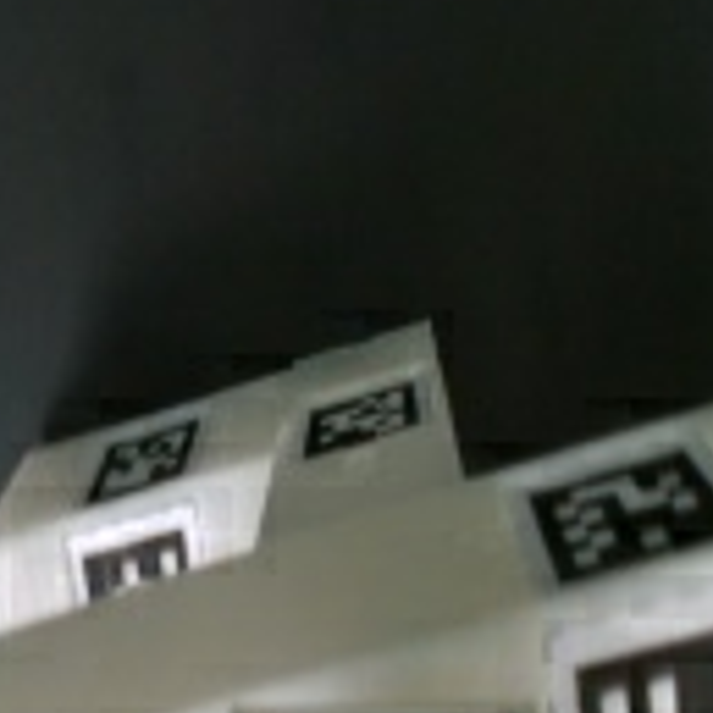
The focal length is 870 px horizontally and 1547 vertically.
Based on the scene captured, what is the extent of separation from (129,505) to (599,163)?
0.337 ft

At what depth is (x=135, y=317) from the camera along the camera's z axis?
190 millimetres

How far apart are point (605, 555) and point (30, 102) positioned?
0.140 metres

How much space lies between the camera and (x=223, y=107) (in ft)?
0.609

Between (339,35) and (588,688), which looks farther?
(339,35)

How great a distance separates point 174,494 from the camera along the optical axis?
156 mm

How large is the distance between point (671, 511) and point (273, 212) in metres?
0.107

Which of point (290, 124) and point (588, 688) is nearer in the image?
point (588, 688)

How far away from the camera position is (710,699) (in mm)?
92

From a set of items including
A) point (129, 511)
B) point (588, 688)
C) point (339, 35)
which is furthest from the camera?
point (339, 35)

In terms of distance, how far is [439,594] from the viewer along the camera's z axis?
0.318ft

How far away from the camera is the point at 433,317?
0.188 m

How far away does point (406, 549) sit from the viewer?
4.12 inches

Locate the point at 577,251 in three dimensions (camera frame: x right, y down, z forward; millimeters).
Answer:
(46, -12, 186)

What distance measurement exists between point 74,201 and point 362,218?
0.062 metres

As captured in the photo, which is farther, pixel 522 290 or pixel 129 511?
pixel 522 290

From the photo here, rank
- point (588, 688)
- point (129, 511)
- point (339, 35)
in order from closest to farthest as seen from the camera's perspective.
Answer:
point (588, 688), point (129, 511), point (339, 35)

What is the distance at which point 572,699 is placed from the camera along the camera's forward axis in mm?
92

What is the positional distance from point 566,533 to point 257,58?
0.107 m

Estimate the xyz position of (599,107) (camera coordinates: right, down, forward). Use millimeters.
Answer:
(50, -29, 183)

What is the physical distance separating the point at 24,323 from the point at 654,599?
5.72 inches

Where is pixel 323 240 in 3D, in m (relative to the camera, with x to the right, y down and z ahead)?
(-0.007, -0.014, 0.188)

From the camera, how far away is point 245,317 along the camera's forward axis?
19.0cm
